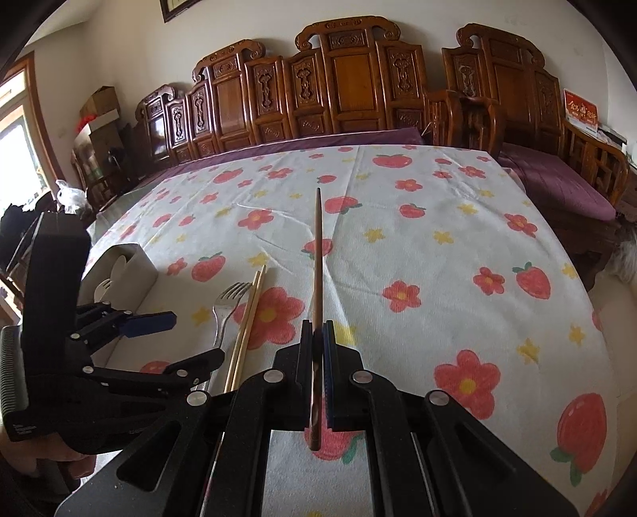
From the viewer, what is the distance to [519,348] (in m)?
0.143

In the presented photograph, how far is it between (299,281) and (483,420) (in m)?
0.206

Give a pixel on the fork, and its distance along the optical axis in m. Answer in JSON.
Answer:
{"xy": [225, 306], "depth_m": 0.237}

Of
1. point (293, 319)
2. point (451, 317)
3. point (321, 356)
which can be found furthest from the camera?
point (293, 319)

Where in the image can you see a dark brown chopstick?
[317,255]

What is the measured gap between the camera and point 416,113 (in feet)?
2.963

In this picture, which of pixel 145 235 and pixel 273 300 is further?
pixel 145 235

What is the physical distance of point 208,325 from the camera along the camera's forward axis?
0.223 m

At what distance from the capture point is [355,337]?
7.42 inches

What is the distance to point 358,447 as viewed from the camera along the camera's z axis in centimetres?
12.7

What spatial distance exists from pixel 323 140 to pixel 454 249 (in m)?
0.934

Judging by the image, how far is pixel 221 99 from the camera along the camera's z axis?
3.623 ft

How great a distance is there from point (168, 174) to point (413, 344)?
161.5cm

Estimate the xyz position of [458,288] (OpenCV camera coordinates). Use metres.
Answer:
(0.131, 0.019, 0.201)

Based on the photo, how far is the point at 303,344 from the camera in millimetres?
101

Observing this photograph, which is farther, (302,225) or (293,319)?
(302,225)

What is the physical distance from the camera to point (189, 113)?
3.912 feet

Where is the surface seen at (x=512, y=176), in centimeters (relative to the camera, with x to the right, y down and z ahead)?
(52.9, -25.0, 47.2)

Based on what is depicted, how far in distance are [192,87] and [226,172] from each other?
1.225m
